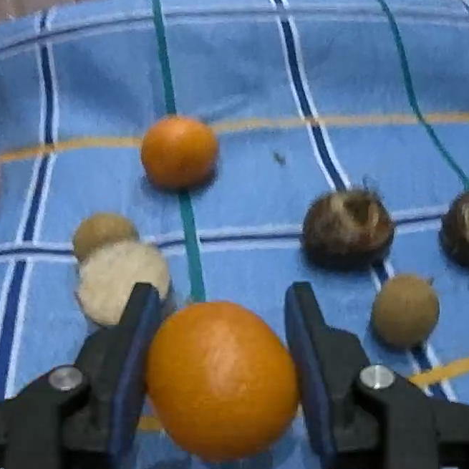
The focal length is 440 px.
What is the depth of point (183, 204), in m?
0.207
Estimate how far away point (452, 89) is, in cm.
26.8
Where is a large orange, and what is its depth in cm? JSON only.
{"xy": [219, 371], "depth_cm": 8.5}
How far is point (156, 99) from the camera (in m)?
0.250
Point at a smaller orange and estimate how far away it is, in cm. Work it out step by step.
Position in the image: (180, 149)
Edge pixels: (140, 153), (217, 153)
Span in pixels = 217 - 140 = 77 px
Actual span ~ 3.7 cm
Distance from the camera = focal length * actual span / span in pixels = 440 * 3.7 / 77 = 21.1 cm
